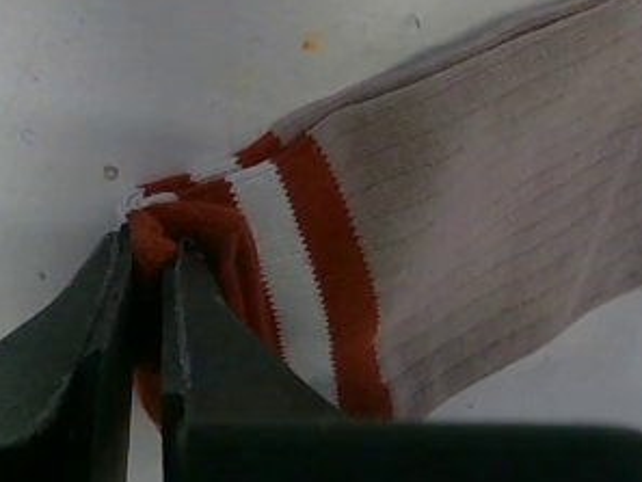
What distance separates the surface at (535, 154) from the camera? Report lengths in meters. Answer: 0.189
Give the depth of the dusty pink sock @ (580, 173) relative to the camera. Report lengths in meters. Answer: 0.197
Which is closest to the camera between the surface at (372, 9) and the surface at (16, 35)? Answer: surface at (16, 35)
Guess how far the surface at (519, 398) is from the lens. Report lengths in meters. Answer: 0.221
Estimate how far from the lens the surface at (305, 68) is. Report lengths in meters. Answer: 0.157
